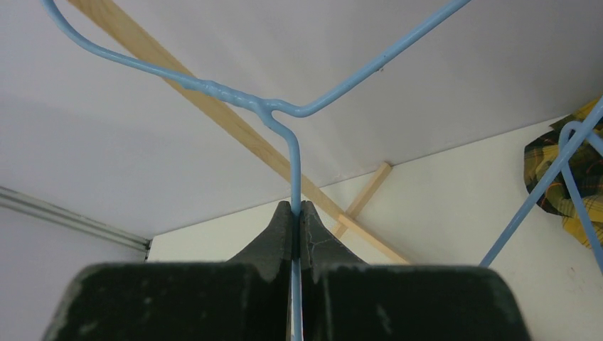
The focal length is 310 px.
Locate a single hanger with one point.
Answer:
(294,163)

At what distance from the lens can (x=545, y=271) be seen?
0.400 metres

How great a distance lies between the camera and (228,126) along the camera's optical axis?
353 mm

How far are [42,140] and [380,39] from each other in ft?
1.996

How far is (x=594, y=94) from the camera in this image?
0.446m

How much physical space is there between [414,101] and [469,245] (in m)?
0.233

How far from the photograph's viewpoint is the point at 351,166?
60.9cm

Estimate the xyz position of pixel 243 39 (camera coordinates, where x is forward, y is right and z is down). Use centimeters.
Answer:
(38.7, -7.1, -16.7)

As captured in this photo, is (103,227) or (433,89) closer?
(433,89)

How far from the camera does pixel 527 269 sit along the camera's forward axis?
41.0 cm

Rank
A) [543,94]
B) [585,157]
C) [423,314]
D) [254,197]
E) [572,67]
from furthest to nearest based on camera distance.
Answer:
[254,197] → [543,94] → [572,67] → [585,157] → [423,314]

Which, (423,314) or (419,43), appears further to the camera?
(419,43)

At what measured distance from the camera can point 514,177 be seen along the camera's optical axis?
473 mm

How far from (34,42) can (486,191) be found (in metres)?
0.677

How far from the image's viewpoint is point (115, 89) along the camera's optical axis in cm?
45.6

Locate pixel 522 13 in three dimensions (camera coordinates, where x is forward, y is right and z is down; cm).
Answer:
(35.2, 25.7, -18.3)

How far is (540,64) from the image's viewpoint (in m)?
0.407

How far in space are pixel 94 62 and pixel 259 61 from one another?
0.226 m
